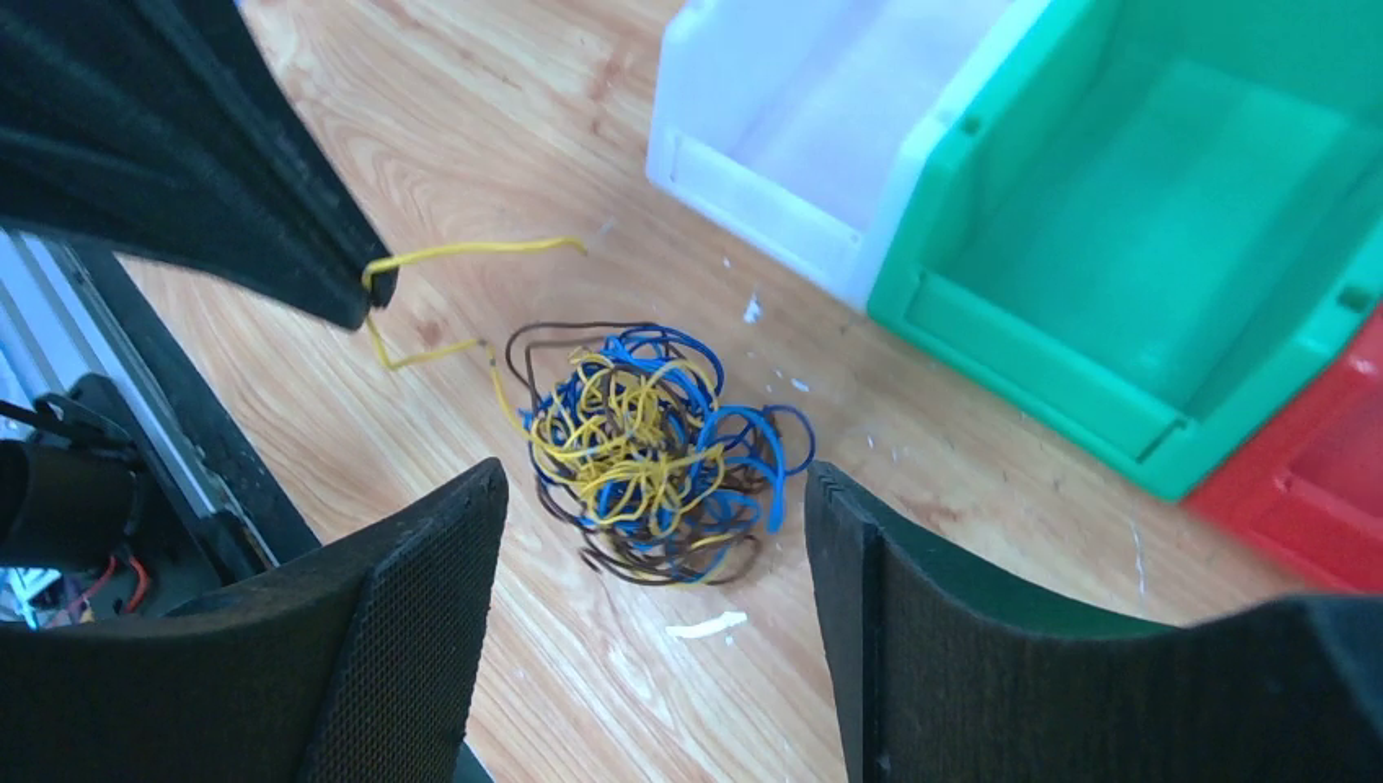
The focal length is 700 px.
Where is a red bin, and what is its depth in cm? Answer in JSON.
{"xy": [1294, 493], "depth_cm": 19.8}
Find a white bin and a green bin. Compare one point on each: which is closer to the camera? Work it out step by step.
White bin: pixel (814, 88), depth ≈ 34.0 cm
Green bin: pixel (1135, 261), depth ≈ 27.2 cm
Depths: 27.2 < 34.0
Closer to the camera: green bin
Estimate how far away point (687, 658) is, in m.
0.284
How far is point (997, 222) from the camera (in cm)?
29.1
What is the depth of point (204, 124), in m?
0.107
